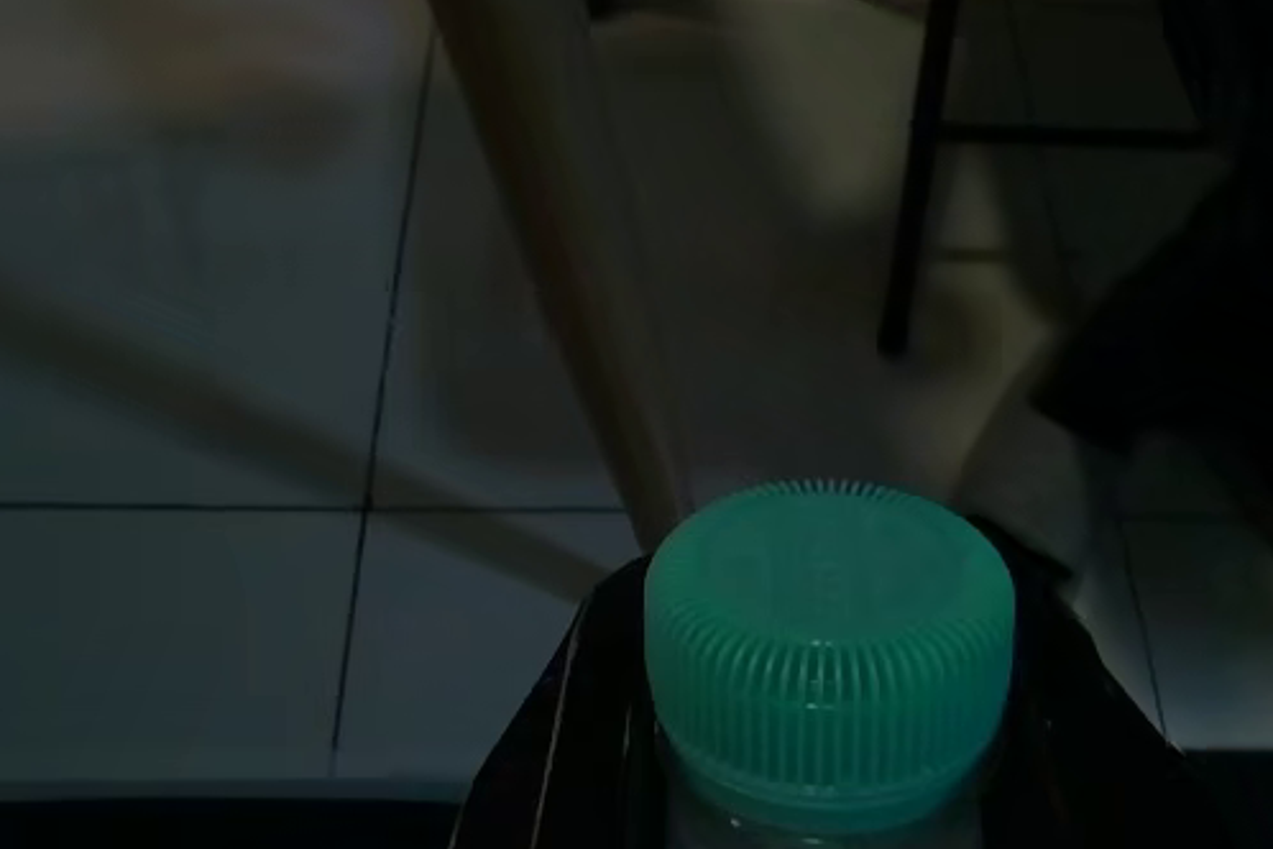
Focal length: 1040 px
I'm about to grab the green ribbed cap at 832,645. How wide is it?
=> 2.5 cm
From where this photo was taken, how far away is the green ribbed cap at 832,645?
=> 6.4 cm
